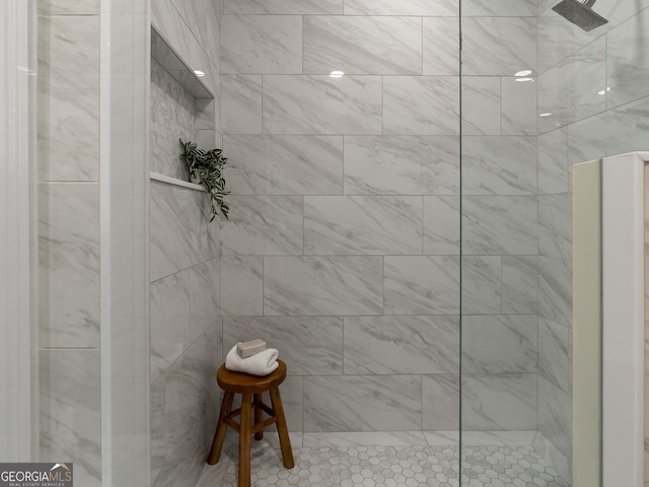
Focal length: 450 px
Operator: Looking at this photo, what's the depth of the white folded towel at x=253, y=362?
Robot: 184.7 centimeters
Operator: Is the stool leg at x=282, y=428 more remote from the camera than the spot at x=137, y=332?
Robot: yes
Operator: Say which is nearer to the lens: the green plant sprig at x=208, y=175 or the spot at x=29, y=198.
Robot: the spot at x=29, y=198
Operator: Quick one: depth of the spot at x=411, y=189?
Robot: 215.4 centimeters
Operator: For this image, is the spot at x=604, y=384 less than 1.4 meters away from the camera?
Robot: yes
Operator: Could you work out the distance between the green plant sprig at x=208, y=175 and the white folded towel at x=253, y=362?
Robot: 80.2 centimeters
